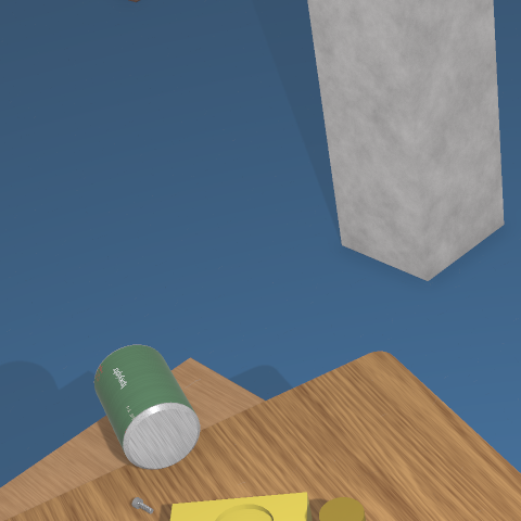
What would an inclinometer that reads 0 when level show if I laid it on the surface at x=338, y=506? Approx. 0 deg
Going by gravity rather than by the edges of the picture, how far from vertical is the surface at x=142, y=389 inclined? Approx. 88 deg
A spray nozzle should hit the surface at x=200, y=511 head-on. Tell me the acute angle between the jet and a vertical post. Approx. 0 deg
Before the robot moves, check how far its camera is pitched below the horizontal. Approx. 33 deg
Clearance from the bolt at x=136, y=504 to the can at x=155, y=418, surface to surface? Approx. 32 mm
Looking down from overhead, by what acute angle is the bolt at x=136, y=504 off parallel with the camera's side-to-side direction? Approx. 42 deg
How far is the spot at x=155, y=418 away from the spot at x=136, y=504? Approx. 78 mm
